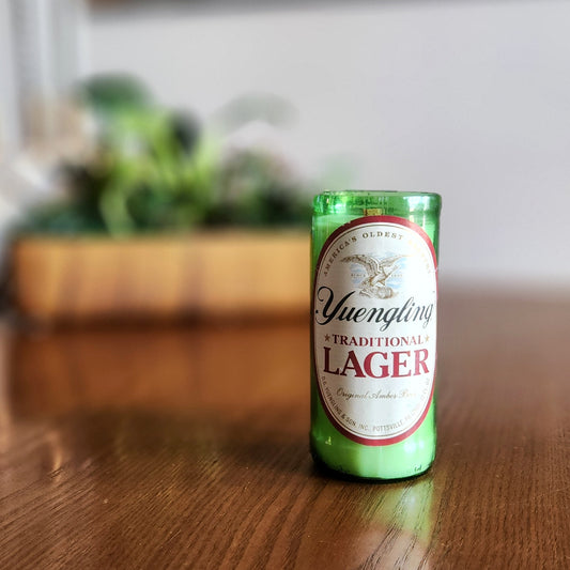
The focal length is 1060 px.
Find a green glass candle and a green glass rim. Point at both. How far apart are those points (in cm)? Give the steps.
Green glass candle: pixel (374, 332), depth ≈ 51.1 cm
Green glass rim: pixel (378, 194), depth ≈ 50.7 cm
Offset in the image plane ≈ 6.6 cm
Depth offset = 51.1 − 50.7 = 0.4 cm
Total distance = √(offset in the image plane² + depth offset²) = √(6.6² + 0.4²) = 6.6 cm
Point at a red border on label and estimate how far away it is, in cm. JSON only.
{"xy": [318, 267], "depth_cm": 52.7}
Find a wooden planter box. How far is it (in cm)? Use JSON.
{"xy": [162, 276], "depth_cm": 100.9}
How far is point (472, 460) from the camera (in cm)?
54.7
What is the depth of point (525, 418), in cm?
62.4
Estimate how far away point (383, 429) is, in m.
0.514
